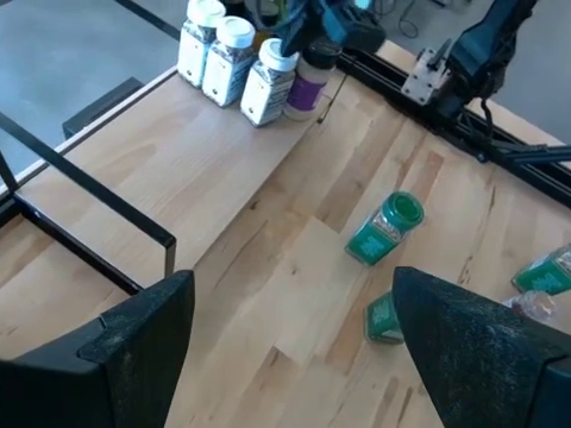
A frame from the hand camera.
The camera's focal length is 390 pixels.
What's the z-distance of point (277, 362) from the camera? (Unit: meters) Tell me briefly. Roughly 0.41 m.
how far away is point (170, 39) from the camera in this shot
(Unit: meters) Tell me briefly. Roughly 1.84 m from the viewpoint.
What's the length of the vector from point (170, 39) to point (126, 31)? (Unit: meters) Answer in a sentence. The distance is about 0.21 m.
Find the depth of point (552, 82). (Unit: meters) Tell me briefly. Somewhere near 2.76 m.
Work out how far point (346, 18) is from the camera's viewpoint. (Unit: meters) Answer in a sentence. It's roughly 0.33 m from the lens.
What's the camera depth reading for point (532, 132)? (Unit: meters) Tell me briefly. 0.79 m, roughly.
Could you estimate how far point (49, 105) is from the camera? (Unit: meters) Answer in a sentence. I'd estimate 1.44 m.
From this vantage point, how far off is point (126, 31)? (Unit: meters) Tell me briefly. Somewhere near 1.78 m.
